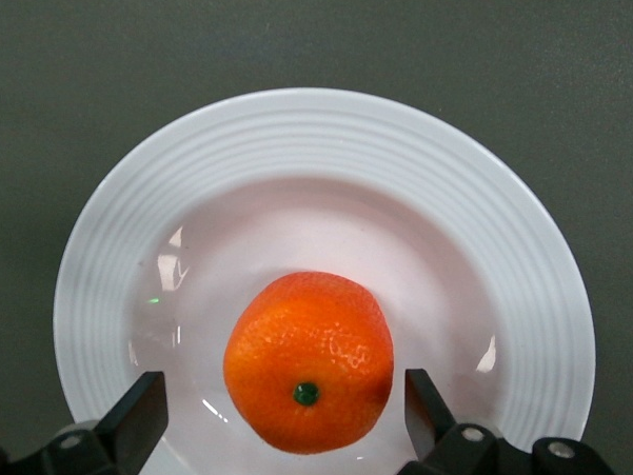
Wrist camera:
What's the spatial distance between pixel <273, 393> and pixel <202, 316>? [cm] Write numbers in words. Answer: seven centimetres
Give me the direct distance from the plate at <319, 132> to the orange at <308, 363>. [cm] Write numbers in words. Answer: eight centimetres
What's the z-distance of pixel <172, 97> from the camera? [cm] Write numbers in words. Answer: nineteen centimetres
